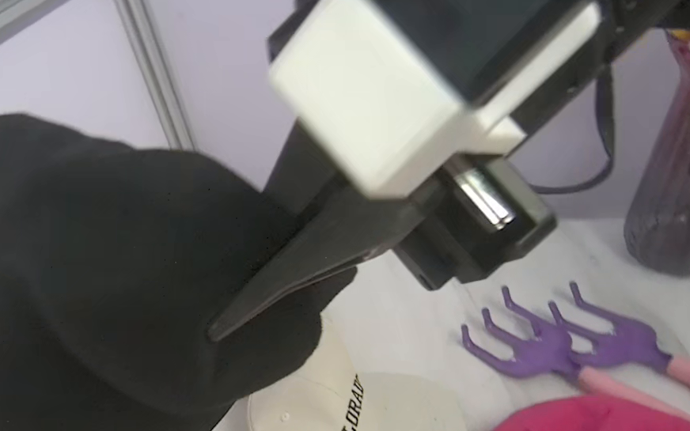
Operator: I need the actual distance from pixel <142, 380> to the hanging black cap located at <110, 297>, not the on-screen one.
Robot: 3.8 cm
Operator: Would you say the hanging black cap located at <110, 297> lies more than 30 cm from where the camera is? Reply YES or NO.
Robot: NO
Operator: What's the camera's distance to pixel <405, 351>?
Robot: 58.1 cm
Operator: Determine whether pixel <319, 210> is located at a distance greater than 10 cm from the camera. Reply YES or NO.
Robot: YES
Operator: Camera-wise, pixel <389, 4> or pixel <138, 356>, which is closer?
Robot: pixel <389, 4>
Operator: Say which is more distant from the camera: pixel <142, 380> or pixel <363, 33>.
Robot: pixel <142, 380>
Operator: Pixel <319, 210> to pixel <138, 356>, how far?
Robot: 8.5 cm
